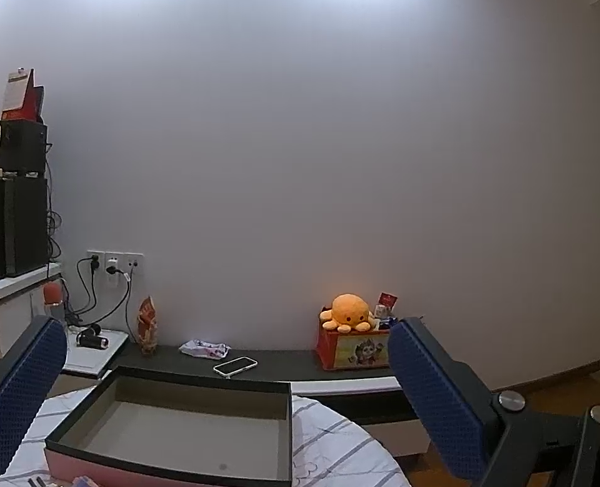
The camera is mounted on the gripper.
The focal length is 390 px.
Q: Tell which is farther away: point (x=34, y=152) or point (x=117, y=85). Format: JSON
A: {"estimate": "point (x=117, y=85)"}
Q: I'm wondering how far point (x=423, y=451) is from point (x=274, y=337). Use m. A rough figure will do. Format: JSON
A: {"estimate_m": 0.8}
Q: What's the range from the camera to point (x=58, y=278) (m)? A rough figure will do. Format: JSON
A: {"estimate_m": 1.4}
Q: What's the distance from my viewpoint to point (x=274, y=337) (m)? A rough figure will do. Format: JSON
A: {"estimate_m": 1.6}
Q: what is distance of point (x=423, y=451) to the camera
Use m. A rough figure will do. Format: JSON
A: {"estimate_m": 1.3}
